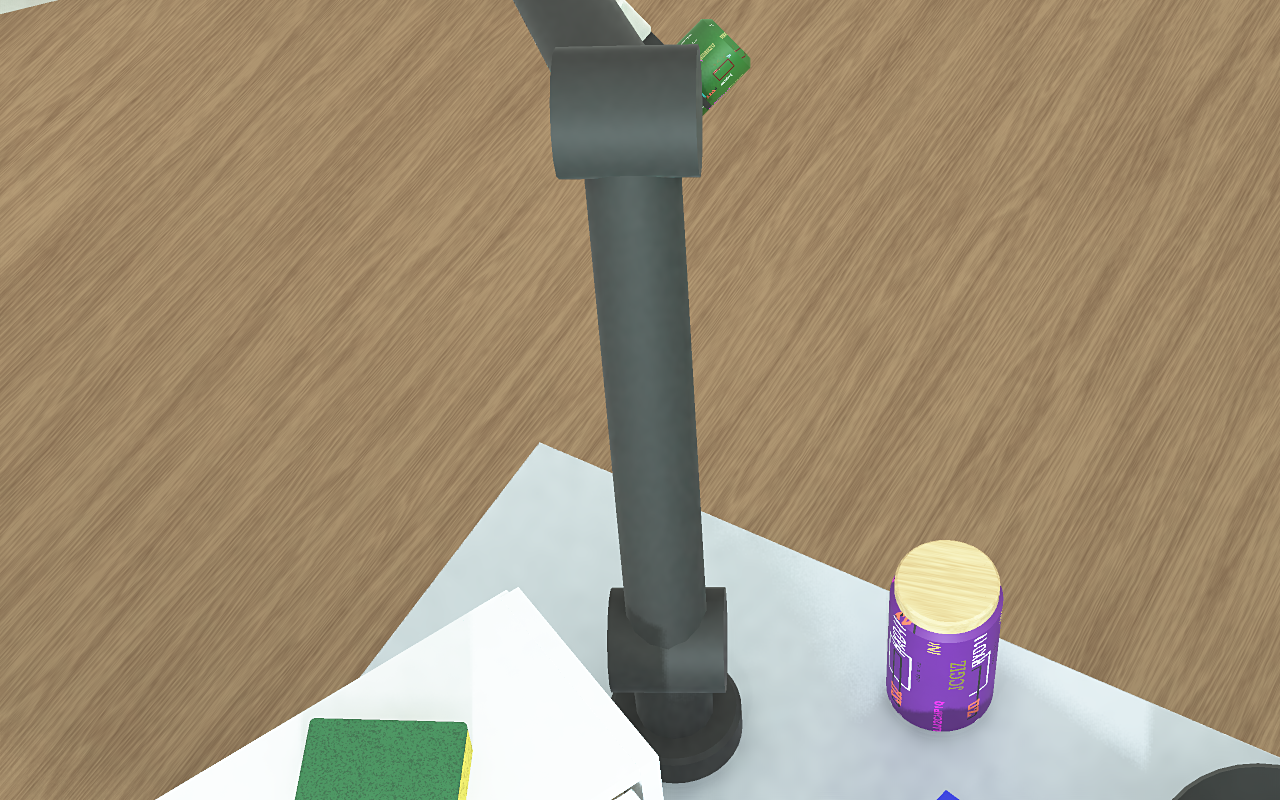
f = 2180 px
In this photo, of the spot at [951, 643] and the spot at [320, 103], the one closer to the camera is the spot at [951, 643].
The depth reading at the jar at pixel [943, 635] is 5 feet.
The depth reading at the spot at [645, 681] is 5 feet.
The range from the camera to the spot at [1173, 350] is 10 feet.
